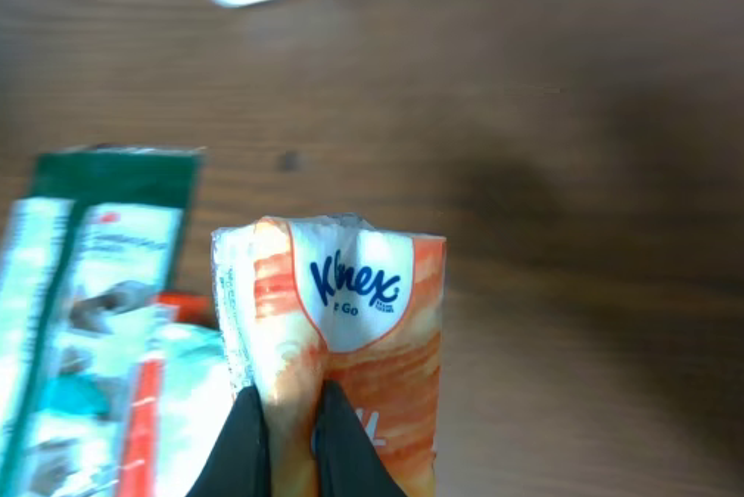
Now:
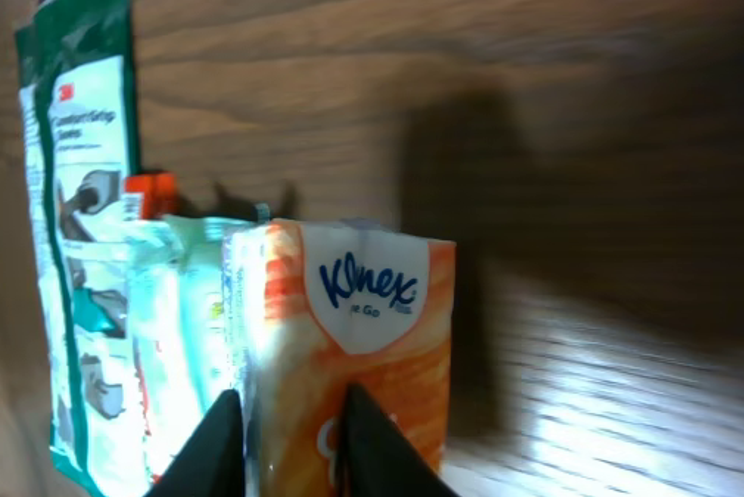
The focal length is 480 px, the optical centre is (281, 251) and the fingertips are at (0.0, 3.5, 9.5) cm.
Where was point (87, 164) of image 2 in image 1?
[124, 274]
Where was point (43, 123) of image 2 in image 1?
[69, 231]
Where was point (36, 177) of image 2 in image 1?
[39, 271]
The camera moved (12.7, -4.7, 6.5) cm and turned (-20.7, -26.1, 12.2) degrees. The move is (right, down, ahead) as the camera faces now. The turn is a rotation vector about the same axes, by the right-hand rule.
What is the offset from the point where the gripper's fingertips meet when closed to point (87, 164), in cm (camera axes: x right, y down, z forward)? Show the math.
Same point in image 1: (124, 274)
Lens distortion: small
Corrected for the turn = (124, 274) rotated by (20.7, 26.1, -12.2) degrees = (337, 106)
Disparity in x = 337 - 87 = 250 px
Pixels from centre = 337 - 281 = 56 px
Depth = (focal length * move right - pixels from centre * move ahead) / disparity = (480 * 12.7 - 56 * 6.5) / 250 = (6096 - 364) / 250 = 5732 / 250 = 22.9 cm
Right of the camera = (x - centre x) * depth / focal length = (87 - 281) * 22.9 / 480 = -9.3 cm
Down from the camera = (y - centre y) * depth / focal length = (164 - 251) * 22.9 / 480 = -4.2 cm
From the fingertips = (right, down, depth) - fingertips = (-9.3, -4.2, 22.9) - (0.0, 3.5, 9.5) = (-9.3, -7.7, 13.4) cm
Between the fingers? no
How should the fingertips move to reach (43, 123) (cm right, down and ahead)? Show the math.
Same point in image 1: (69, 231)
Lens distortion: small
Corrected for the turn = (69, 231) rotated by (20.7, 26.1, -12.2) degrees = (277, 78)
Disparity in x = 277 - 43 = 234 px
Pixels from centre = 277 - 281 = -4 px
Depth = (focal length * move right - pixels from centre * move ahead) / disparity = (480 * 12.7 - (-4) * 6.5) / 234 = (6096 - (-26)) / 234 = 6122 / 234 = 26.2 cm
Right of the camera ~ -13.1 cm
Down from the camera ~ -7.1 cm
From the fingertips = (right, down, depth) - fingertips = (-13.1, -7.1, 26.2) - (0.0, 3.5, 9.5) = (-13.1, -10.6, 16.7) cm
Between the fingers? no
